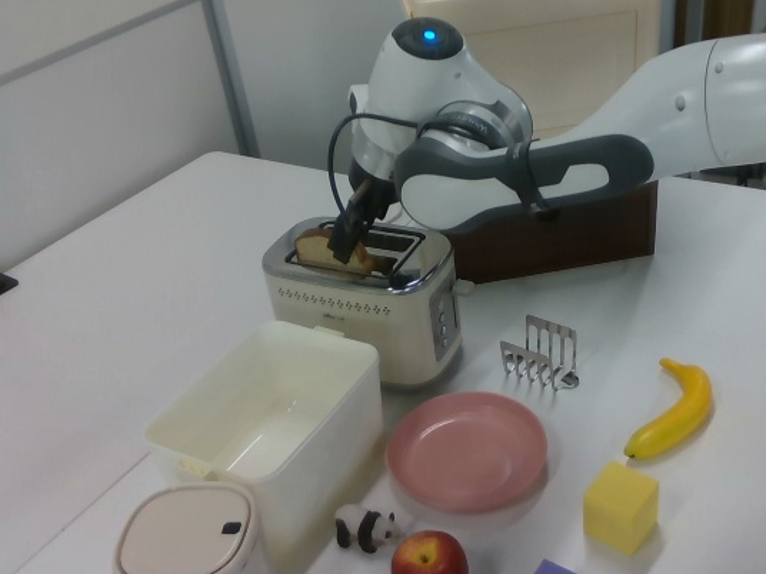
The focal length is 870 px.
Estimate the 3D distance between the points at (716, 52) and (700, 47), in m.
0.020
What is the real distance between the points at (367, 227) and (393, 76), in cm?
24.5
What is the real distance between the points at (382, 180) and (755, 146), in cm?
42.6
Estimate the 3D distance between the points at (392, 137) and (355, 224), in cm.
13.6
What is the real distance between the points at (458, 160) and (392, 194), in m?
0.211
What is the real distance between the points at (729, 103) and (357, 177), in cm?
44.6
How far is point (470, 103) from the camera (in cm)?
87.4
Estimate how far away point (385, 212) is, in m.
1.145
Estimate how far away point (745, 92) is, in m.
0.700
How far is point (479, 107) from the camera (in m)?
0.868
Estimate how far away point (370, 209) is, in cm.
103.3
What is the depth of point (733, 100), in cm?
70.5
